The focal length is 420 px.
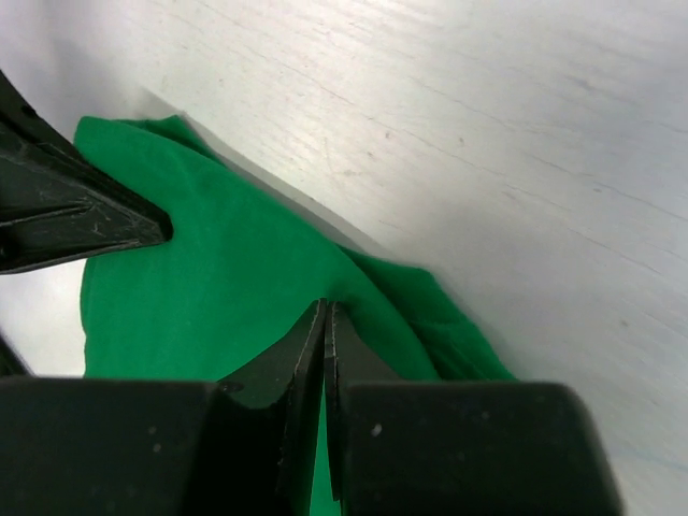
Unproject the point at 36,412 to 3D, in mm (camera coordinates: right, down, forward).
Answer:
(-24, 12, 33)

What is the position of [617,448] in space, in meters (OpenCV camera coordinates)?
(0.081, 0.054, 0.123)

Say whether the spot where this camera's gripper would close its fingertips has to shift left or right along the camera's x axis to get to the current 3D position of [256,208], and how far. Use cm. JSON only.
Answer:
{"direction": "left", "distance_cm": 2.9}

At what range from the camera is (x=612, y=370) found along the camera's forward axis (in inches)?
4.66

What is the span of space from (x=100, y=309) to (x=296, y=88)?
178mm

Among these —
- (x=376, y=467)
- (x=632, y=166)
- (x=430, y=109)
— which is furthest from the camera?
(x=430, y=109)

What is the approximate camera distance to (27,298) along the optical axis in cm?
38.0

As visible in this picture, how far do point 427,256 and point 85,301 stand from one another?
0.21 m

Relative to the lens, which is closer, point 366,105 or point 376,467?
point 376,467

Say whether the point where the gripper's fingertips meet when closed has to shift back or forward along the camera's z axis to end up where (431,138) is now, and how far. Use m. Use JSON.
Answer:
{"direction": "back", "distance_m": 0.019}

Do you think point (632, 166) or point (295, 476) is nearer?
point (295, 476)

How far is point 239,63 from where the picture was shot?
0.548 feet

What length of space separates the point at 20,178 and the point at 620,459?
0.25 meters

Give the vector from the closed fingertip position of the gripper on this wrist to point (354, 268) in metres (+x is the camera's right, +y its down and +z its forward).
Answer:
(0.010, -0.015, 0.001)

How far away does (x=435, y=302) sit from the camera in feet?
0.46

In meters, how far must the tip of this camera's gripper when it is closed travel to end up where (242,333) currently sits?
0.06

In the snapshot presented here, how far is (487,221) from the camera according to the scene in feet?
0.42

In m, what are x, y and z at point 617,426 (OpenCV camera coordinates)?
(0.080, 0.047, 0.121)

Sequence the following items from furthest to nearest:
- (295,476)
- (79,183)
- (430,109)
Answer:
(79,183)
(430,109)
(295,476)

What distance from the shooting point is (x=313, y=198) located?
0.16 meters

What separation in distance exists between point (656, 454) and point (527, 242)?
0.07 metres

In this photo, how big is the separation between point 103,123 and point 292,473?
0.19m

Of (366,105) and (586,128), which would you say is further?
(366,105)

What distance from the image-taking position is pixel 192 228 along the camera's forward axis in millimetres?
196

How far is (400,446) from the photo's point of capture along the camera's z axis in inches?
1.23

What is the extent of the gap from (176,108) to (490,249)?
156 millimetres

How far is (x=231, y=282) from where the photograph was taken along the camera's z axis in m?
0.19
